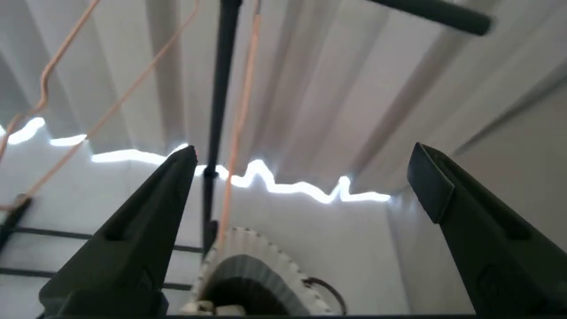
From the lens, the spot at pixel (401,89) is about 91 cm away.
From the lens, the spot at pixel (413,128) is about 107 cm away.
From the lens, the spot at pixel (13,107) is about 113 cm away.
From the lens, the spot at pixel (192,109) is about 104 cm away.
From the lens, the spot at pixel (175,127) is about 115 cm away.
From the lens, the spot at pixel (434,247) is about 119 cm away.
